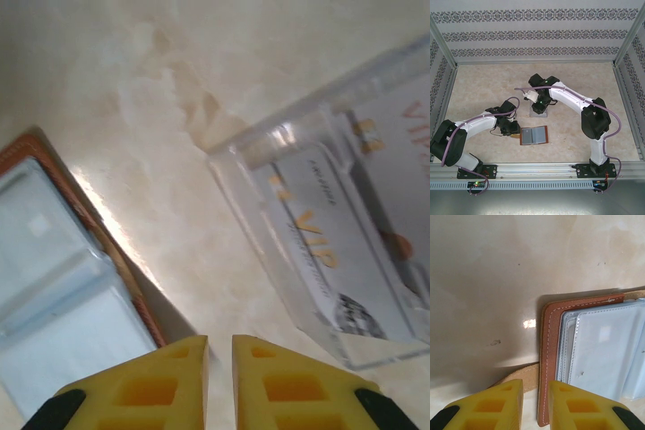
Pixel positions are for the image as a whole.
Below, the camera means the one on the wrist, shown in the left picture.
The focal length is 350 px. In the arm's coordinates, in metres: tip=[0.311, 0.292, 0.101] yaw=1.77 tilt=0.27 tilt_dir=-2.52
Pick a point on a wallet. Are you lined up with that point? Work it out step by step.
Wallet: at (31, 260)
Spot straight below the gripper: (239, 252)
Offset right in the picture ≈ -0.108 m
Offset up in the picture ≈ -0.005 m
Picture right, in the arm's axes = (cos(yaw), sin(yaw)) = (cos(1.77), sin(1.77)) = (-0.198, 0.980)
Picture up, in the arm's axes = (-sin(yaw), cos(yaw)) = (-0.980, -0.198)
Move = offset right × picture right + offset up × picture up = -0.108 × (-0.198, 0.980) + (-0.005) × (-0.980, -0.198) = (0.026, -0.105) m
New position = tip + move = (0.311, 0.292) + (0.026, -0.105) = (0.337, 0.187) m
Distance to move = √(0.026² + (-0.105)²) = 0.108 m
Lined up (within 0.02 m)? 0.108 ≥ 0.02, so no
